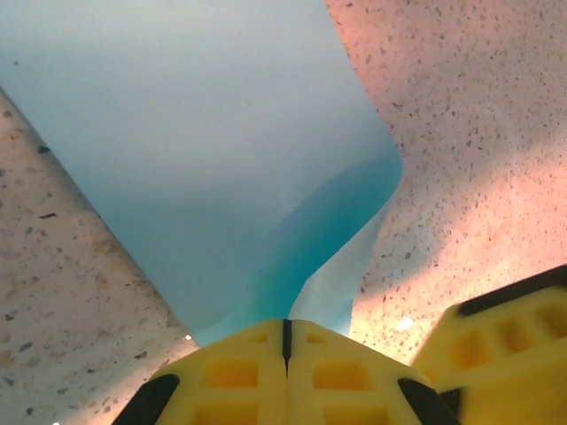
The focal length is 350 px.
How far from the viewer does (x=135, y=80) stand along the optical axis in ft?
0.284

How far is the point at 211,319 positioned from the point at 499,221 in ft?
0.601

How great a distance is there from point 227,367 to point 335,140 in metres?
0.086

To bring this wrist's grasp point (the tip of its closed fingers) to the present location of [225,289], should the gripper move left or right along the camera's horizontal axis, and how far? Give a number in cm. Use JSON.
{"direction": "left", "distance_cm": 1.9}

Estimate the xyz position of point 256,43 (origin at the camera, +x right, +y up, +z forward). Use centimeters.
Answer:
(-0.8, 5.1, 10.5)

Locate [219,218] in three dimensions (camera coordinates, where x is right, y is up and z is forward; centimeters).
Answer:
(-1.9, -0.2, 10.4)

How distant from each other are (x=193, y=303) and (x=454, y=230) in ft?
0.455

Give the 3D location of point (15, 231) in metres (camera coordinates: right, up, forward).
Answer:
(-0.060, -0.004, 0.076)

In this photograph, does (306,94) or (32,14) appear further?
(306,94)

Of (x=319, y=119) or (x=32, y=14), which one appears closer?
(x=32, y=14)

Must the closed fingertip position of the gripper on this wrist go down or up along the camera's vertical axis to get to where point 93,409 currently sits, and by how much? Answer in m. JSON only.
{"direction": "down", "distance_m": 0.017}

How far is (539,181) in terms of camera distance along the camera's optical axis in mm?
233

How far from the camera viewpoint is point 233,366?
71mm

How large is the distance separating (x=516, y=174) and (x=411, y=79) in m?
0.117

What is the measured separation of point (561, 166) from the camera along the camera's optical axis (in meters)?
0.252

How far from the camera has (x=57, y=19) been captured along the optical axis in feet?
0.251

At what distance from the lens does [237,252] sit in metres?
0.108

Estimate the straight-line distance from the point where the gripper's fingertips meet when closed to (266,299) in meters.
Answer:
0.024

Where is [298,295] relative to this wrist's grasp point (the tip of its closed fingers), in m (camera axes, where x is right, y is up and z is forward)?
(0.004, 0.004, 0.030)

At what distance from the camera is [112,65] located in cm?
8.4

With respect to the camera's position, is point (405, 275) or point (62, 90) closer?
point (62, 90)

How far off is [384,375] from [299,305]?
0.062m

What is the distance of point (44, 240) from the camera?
7.9 cm

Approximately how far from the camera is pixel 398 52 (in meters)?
0.141

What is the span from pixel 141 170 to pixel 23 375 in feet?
0.181

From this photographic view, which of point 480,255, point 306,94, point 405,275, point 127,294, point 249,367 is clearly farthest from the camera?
point 480,255

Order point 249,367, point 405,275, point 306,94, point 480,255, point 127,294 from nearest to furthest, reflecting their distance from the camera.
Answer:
point 249,367 < point 127,294 < point 306,94 < point 405,275 < point 480,255
